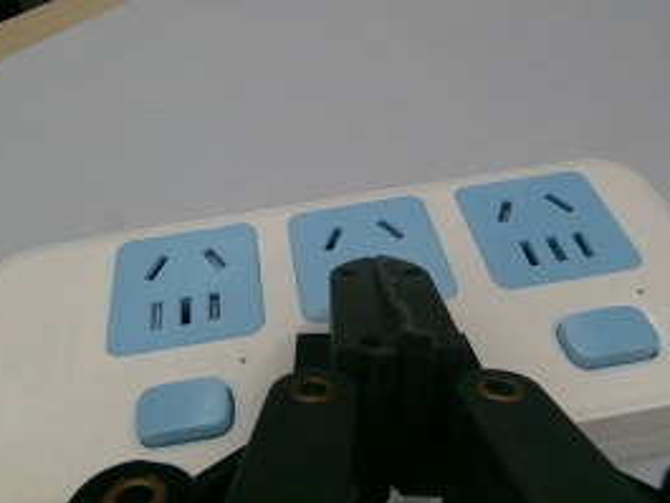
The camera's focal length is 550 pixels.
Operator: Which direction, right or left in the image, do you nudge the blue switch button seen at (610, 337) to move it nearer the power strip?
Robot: Left.
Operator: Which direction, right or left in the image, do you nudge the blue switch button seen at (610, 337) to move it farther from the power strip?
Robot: Right.
